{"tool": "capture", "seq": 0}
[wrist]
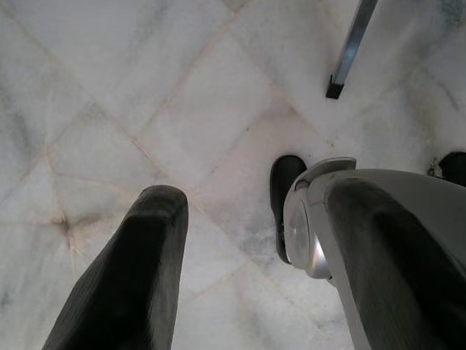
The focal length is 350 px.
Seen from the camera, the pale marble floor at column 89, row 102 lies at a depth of 62.3 centimeters.
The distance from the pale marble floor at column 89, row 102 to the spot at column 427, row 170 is 61.5 centimeters.
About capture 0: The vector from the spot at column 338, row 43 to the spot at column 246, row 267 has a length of 43.0 centimeters.
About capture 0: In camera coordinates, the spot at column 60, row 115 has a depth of 63.1 centimeters.
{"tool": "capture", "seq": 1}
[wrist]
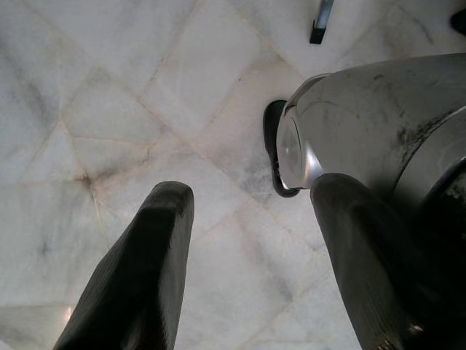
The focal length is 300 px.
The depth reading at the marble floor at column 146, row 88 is 58.5 centimeters.
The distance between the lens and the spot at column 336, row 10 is 53.2 centimeters.
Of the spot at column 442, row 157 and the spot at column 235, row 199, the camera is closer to the spot at column 442, row 157.
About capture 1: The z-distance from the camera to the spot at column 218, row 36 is 55.6 centimeters.
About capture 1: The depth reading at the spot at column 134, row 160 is 62.1 centimeters.
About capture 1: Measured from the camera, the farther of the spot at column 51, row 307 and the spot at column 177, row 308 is the spot at column 51, row 307.
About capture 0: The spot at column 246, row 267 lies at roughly 63.9 centimeters from the camera.
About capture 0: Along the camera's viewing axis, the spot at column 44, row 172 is 64.9 centimeters out.
